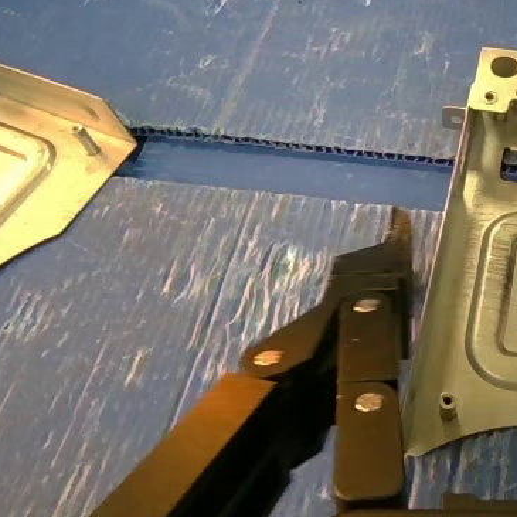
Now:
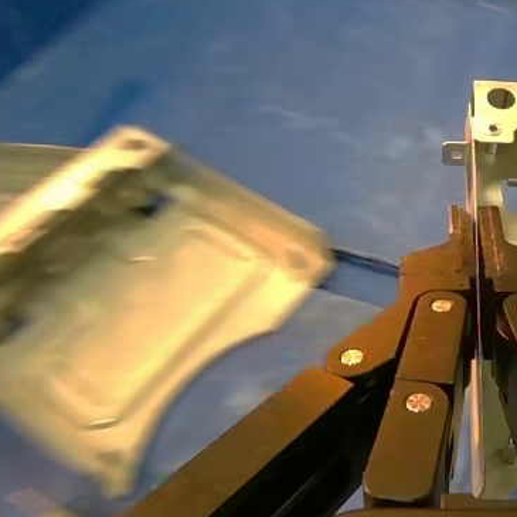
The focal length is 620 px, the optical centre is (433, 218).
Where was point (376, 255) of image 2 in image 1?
[192, 127]
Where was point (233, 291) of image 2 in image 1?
[7, 196]
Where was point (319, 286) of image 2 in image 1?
[119, 173]
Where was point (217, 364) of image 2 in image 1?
out of view
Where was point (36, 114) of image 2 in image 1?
out of view
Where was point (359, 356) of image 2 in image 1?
on the gripper
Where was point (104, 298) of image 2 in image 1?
out of view
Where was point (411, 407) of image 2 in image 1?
on the gripper
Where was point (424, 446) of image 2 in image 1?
on the gripper
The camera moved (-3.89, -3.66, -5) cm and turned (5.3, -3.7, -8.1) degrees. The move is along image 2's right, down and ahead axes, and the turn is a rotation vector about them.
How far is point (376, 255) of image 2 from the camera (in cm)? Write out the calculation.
Same point in image 1: (192, 127)
Lens distortion: small
Corrected for the turn = (192, 127) rotated by (-5.3, 3.7, 8.1) degrees = (250, 157)
Disparity in x = 250 − 376 = -126 px
Pixels from centre = 250 − 433 = -183 px
Depth = (focal length × move right − pixels from centre × move ahead) ÷ disparity = (620 × (-3.89) − (-183) × (-5)) ÷ (-126) = (-2411.8 − 915) ÷ (-126) = -3326.8 ÷ (-126) = 26.4 cm
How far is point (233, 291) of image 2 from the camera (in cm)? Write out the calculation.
Same point in image 1: (7, 196)
Lens distortion: small
Corrected for the turn = (7, 196) rotated by (-5.3, 3.7, 8.1) degrees = (68, 198)
Disparity in x = 68 − 233 = -165 px
Pixels from centre = 68 − 433 = -365 px
Depth = (focal length × move right − pixels from centre × move ahead) ÷ disparity = (620 × (-3.89) − (-365) × (-5)) ÷ (-165) = (-2411.8 − 1825) ÷ (-165) = -4236.8 ÷ (-165) = 25.7 cm
